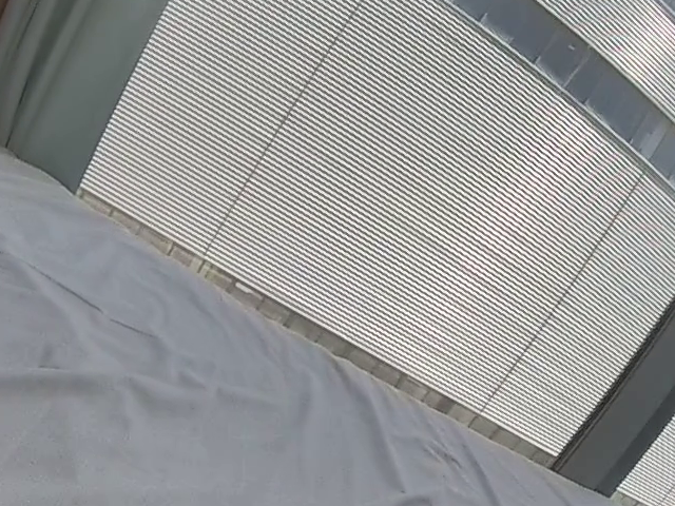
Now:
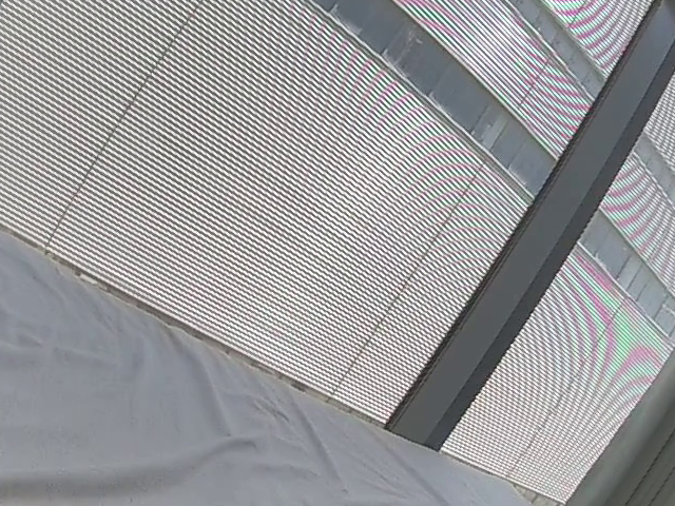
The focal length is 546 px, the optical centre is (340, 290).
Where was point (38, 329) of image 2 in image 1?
[201, 367]
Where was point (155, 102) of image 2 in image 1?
[322, 119]
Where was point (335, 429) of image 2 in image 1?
[509, 476]
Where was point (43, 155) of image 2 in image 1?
[206, 175]
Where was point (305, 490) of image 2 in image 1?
out of view
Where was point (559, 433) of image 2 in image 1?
out of view
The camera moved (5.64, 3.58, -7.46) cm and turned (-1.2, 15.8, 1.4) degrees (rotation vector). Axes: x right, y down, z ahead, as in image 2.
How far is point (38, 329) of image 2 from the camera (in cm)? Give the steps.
Same point in image 1: (201, 367)
Lens distortion: too large to triangulate
Estimated depth ~ 65.7 cm
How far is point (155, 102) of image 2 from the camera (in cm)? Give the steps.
Same point in image 1: (322, 119)
Lens distortion: too large to triangulate
Estimated depth ~ 106.4 cm
